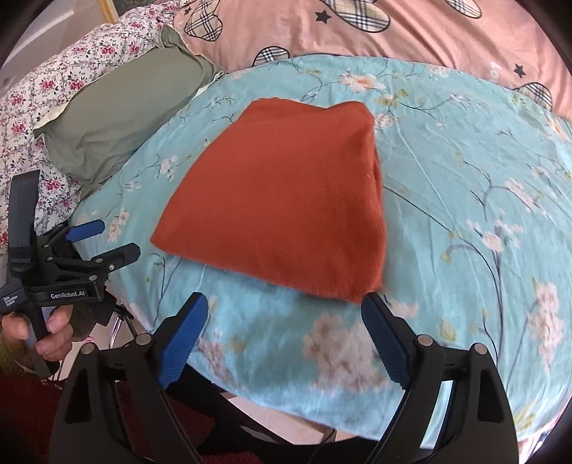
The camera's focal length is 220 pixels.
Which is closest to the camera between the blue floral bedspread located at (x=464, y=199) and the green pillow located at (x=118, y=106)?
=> the blue floral bedspread
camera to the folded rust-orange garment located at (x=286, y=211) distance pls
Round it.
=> ~19 centimeters
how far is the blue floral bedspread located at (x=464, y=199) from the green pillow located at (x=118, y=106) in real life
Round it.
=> ~75 centimeters
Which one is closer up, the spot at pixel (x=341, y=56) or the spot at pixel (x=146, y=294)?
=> the spot at pixel (x=146, y=294)
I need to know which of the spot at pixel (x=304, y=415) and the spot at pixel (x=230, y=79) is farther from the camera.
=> the spot at pixel (x=230, y=79)
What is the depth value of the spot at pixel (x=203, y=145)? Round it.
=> ~38 centimeters
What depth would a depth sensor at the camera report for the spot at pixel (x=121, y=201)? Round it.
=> ~35 centimeters
